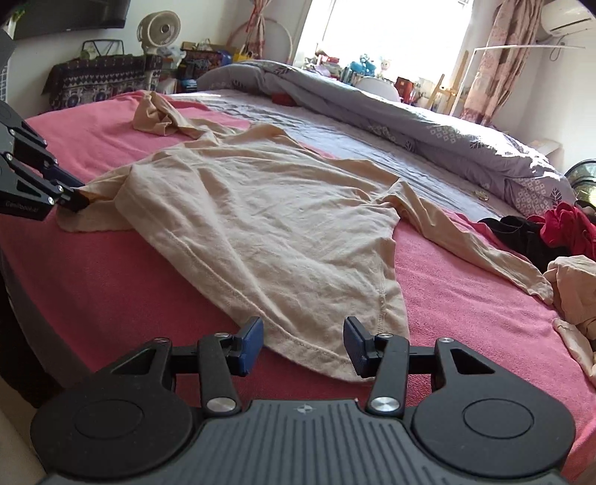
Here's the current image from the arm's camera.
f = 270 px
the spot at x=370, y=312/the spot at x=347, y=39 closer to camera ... The spot at x=370, y=312
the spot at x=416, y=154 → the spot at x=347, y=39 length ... 2.533m
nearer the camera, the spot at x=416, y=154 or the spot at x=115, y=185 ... The spot at x=115, y=185
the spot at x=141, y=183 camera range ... 0.188m
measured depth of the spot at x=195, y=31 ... 1.730m
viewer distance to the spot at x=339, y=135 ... 0.853m
